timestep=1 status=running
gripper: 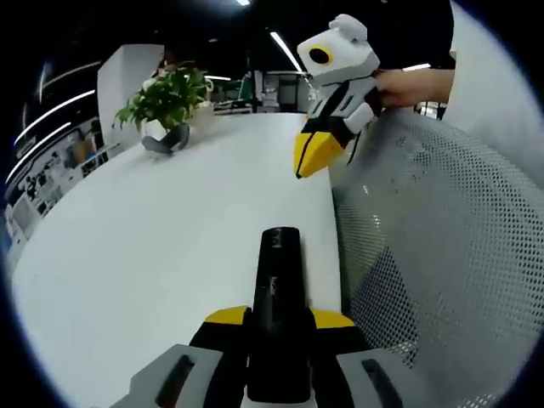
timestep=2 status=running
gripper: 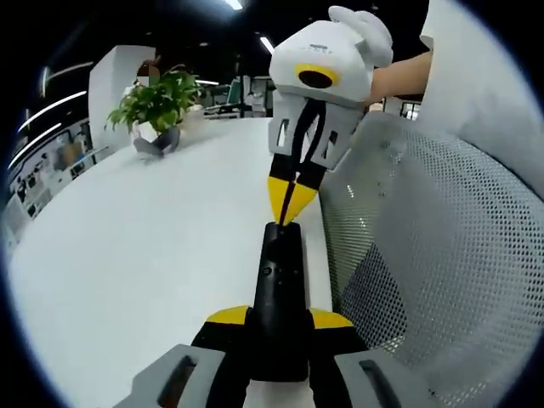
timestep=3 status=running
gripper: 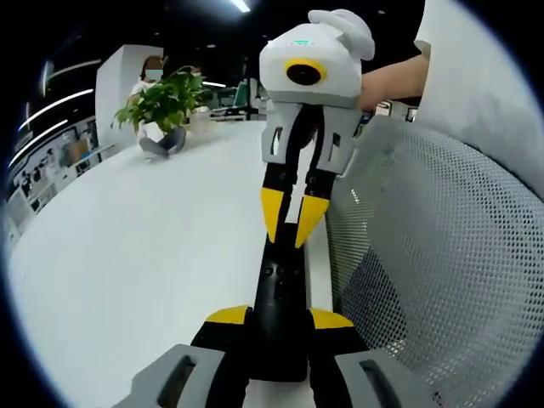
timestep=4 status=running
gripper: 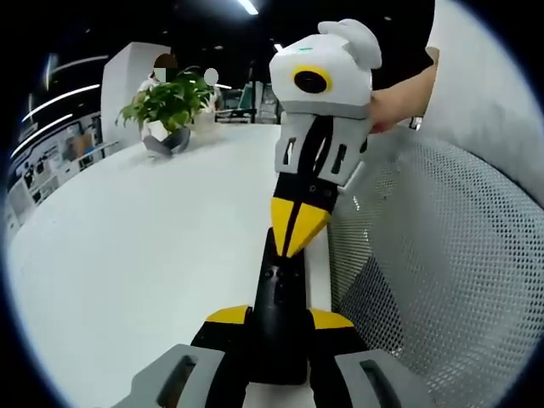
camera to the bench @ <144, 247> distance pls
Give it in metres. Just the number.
0.161
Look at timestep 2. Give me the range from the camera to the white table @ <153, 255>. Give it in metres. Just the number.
0.157
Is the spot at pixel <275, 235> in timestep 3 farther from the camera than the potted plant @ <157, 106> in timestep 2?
No.
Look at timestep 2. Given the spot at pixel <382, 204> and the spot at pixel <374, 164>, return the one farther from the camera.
spot at pixel <374, 164>
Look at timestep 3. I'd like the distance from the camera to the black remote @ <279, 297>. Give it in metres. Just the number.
0.121
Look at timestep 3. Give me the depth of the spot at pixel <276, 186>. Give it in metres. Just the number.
0.146
